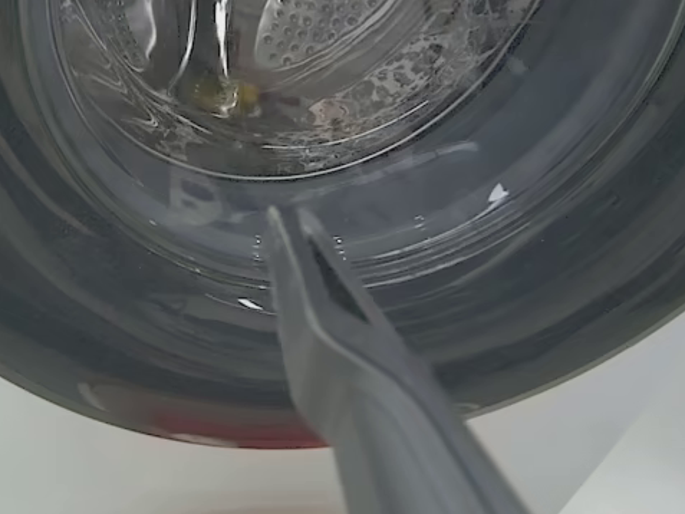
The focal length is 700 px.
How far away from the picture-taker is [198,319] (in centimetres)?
38.0

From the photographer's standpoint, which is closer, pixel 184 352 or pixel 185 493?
pixel 184 352

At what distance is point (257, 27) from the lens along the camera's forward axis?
0.349 meters

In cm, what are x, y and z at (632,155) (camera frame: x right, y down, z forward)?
(14.4, -5.3, 41.3)

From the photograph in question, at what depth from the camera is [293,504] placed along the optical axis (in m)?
0.541

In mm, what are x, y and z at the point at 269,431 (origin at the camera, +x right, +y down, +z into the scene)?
(-42, 102, 423)

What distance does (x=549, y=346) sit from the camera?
451 mm

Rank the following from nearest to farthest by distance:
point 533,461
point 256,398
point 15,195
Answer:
1. point 15,195
2. point 256,398
3. point 533,461

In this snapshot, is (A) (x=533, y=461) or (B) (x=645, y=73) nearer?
(B) (x=645, y=73)

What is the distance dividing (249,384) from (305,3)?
20.8cm

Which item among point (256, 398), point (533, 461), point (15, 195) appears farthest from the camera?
point (533, 461)

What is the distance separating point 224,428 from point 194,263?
10.4 centimetres

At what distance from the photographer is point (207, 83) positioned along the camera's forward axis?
14.07 inches

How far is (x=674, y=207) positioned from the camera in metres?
0.426

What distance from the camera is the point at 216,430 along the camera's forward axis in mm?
409

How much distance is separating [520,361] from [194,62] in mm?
251

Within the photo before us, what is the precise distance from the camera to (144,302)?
1.191ft

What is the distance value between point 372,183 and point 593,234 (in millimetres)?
118

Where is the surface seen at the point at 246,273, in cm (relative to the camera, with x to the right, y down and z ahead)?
(-5.1, 0.9, 38.6)

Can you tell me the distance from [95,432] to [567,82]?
1.122ft

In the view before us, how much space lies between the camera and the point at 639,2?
37.6 cm

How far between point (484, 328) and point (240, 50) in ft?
0.679
